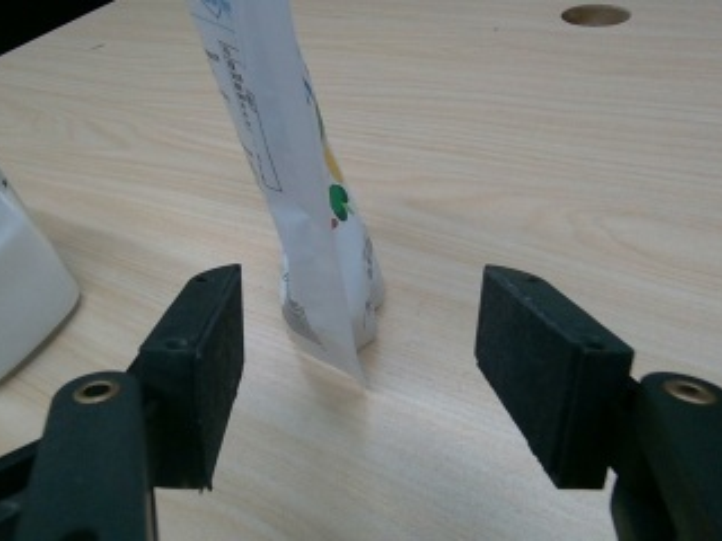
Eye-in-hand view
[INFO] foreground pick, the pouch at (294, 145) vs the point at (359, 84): the pouch at (294, 145)
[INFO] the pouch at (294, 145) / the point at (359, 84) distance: 27.4 cm
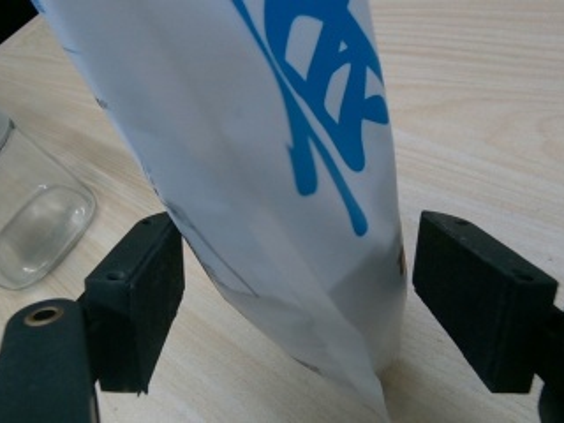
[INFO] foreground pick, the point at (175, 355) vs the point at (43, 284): the point at (175, 355)
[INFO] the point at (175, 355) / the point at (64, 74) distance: 31.5 cm
